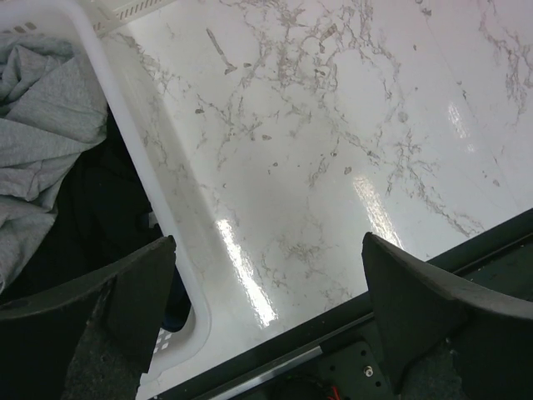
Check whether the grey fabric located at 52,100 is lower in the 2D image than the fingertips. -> no
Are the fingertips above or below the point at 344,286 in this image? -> above
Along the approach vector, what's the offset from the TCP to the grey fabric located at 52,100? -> 18.2 cm
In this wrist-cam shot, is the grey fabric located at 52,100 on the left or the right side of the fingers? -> left
